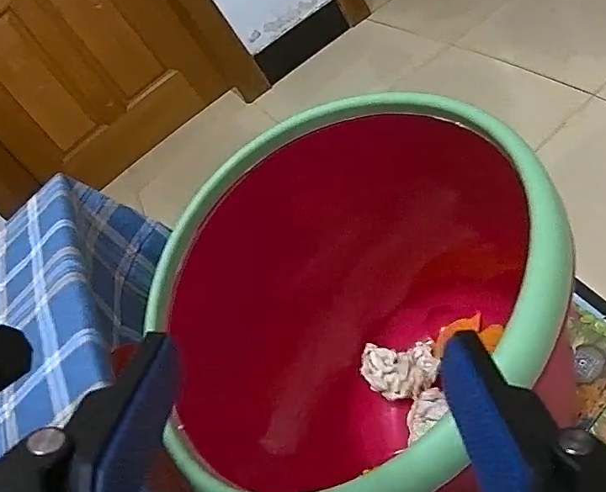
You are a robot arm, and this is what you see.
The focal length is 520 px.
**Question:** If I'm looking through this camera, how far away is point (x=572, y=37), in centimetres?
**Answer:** Its depth is about 108.1 centimetres.

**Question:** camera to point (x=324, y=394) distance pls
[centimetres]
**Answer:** About 43.5 centimetres from the camera.

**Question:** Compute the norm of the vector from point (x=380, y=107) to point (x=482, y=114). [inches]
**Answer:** 2.8 inches

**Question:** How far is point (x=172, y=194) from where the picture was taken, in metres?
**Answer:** I'd estimate 1.554 metres.

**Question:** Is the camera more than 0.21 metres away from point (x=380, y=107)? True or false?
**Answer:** True

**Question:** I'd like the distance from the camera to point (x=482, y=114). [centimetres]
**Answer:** About 24.3 centimetres.

